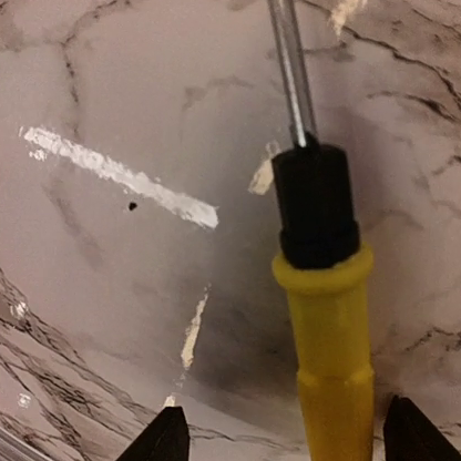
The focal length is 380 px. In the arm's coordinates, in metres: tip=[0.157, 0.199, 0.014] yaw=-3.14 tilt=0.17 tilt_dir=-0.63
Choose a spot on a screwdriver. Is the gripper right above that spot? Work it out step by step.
Screwdriver: at (323, 265)
Where the gripper would land: (289, 406)
Gap right in the picture ≈ 0.007 m
Gap up in the picture ≈ 0.053 m
Picture right, in the arm's axes = (cos(yaw), sin(yaw)) = (cos(-3.14), sin(-3.14)) = (-1.000, -0.002)
Picture up, in the arm's axes = (-sin(yaw), cos(yaw)) = (0.002, -1.000)
Move = gap right × picture right + gap up × picture up = 0.007 × (-1.000, -0.002) + 0.053 × (0.002, -1.000) = (-0.007, -0.053) m
Target = tip + move = (0.157, 0.199) + (-0.007, -0.053) = (0.150, 0.146) m
Distance to move = √((-0.007)² + (-0.053)²) = 0.053 m
Lined up (within 0.02 m)? 0.053 ≥ 0.02, so no
